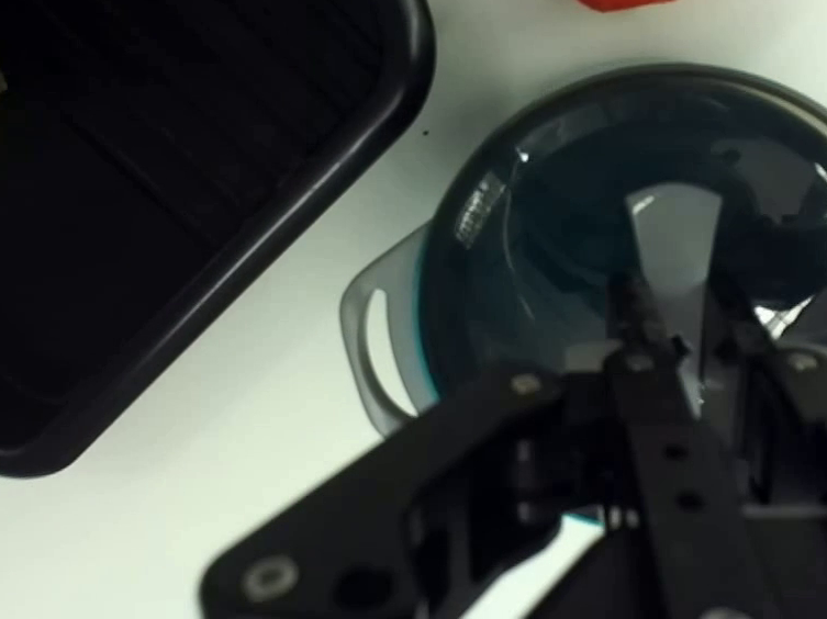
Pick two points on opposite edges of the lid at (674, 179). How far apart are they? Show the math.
True size ≈ 5.7 cm
Endpoints: (674, 66), (674, 334)
Apparent size = 334 − 66 = 268 px
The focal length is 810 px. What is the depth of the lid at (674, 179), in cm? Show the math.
Distance from the camera = focal length × true size / apparent size = 810 × 5.7 / 268 = 17.2 cm
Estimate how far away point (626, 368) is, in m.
0.126
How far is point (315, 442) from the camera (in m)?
0.299
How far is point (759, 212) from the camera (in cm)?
17.7
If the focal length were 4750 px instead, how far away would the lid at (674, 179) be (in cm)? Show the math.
Distance from the camera = focal length × true size / apparent size = 4750 × 5.7 / 268 = 101.0 cm
